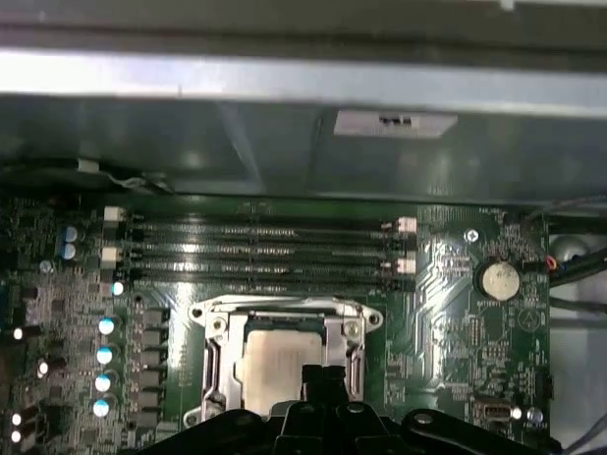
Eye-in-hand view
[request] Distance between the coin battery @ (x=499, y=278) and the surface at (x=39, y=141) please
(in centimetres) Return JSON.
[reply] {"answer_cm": 21.6}
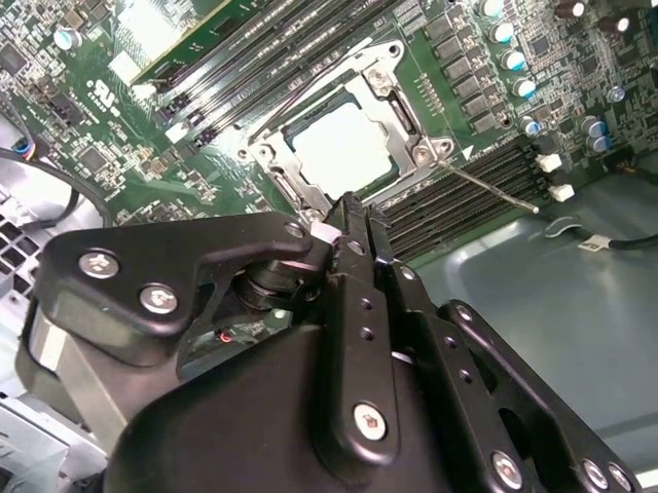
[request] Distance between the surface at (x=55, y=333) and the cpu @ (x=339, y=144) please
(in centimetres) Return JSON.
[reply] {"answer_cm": 16.7}
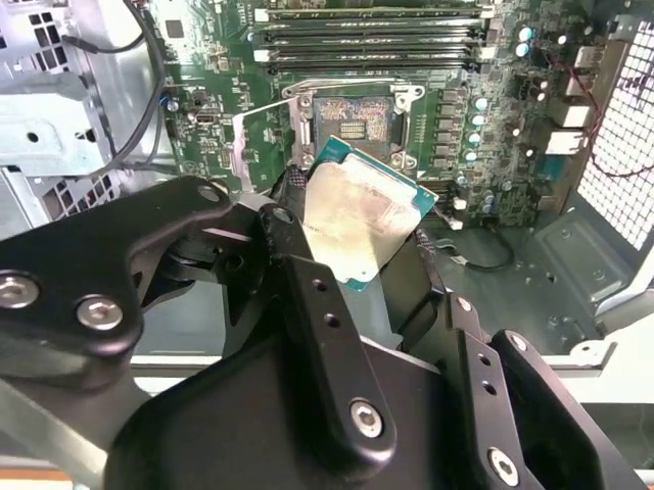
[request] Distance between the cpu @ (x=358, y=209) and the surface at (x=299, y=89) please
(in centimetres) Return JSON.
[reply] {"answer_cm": 18.1}
